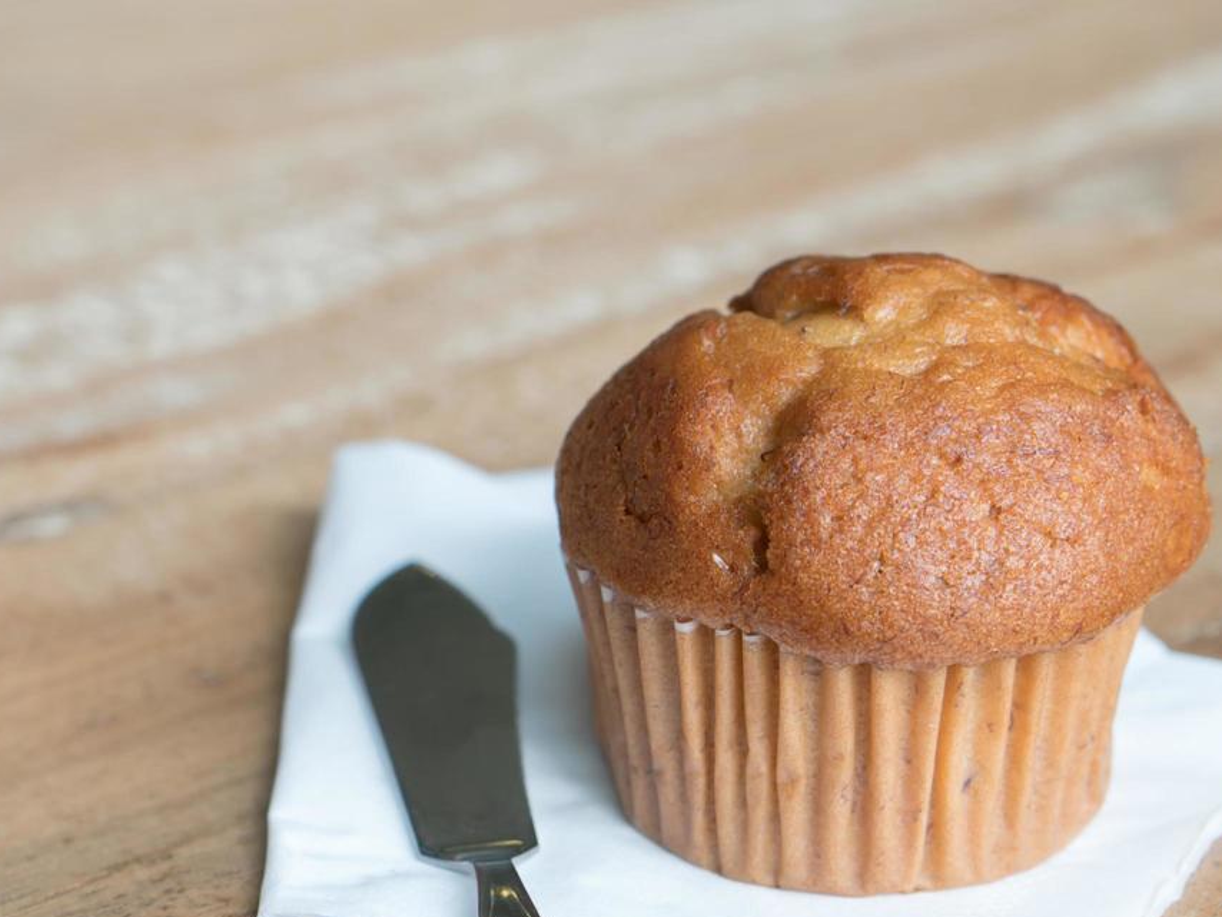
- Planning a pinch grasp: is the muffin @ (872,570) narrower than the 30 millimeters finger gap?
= no
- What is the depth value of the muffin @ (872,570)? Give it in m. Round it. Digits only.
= 0.36
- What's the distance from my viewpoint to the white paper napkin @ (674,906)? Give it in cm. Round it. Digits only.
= 39
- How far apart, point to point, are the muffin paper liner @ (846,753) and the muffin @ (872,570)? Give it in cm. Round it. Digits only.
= 3
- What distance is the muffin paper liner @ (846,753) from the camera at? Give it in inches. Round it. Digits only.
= 15
